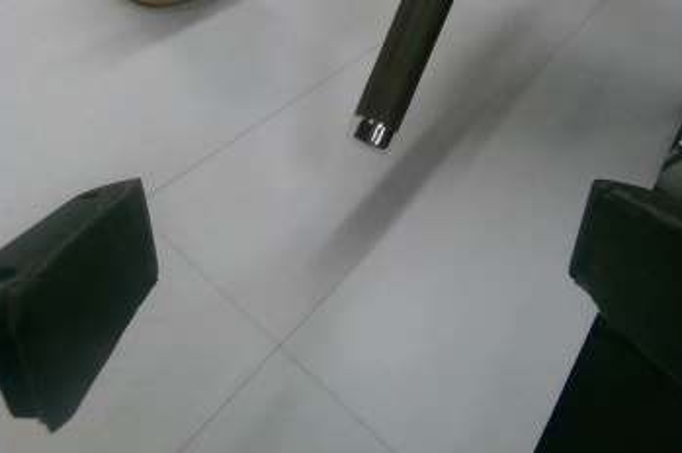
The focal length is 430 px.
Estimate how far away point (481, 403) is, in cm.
18.3
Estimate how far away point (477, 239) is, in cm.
22.6
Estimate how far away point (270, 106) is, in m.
0.243
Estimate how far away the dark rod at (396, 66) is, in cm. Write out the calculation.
Actual size: about 1.8 cm
Opposite edges: (377, 58), (420, 76)
Size in the image = sqrt((420 - 377)^2 + (76 - 58)^2) = 47 px
Distance = focal length * actual size / size in the image = 430 * 1.8 / 47 = 16.5 cm
